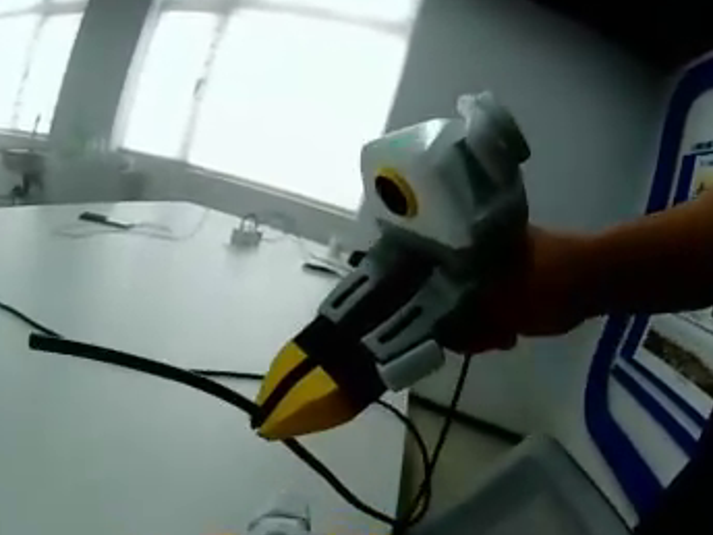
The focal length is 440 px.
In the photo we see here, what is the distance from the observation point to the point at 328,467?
1.390 ft

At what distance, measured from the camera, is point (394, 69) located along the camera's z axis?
2382 mm

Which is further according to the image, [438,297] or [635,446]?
[635,446]

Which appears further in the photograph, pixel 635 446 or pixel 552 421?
pixel 552 421

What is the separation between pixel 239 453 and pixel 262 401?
0.216 metres

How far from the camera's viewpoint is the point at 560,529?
244 millimetres

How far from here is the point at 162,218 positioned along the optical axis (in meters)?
1.513

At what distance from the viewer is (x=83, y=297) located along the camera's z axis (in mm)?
610

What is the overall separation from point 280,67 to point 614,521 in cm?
275.6

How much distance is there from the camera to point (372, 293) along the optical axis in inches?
9.77

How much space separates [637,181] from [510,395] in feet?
4.757

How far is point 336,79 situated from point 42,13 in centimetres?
284.7

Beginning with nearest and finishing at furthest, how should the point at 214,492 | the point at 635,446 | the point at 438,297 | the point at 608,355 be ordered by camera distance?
the point at 438,297, the point at 214,492, the point at 635,446, the point at 608,355

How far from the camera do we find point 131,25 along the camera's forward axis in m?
2.583

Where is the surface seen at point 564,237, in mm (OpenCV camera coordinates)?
(125, -22, 242)

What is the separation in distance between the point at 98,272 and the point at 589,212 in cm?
232.2

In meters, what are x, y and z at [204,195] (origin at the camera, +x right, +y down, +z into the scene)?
(-0.957, -0.483, 2.682)

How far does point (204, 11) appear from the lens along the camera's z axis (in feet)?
8.387

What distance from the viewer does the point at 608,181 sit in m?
2.141

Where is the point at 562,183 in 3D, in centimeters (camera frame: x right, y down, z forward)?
(113.9, -49.2, 220.2)

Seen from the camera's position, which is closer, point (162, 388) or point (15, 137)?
point (162, 388)

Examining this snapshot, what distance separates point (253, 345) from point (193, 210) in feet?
4.777

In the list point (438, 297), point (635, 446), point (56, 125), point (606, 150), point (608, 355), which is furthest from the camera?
point (56, 125)
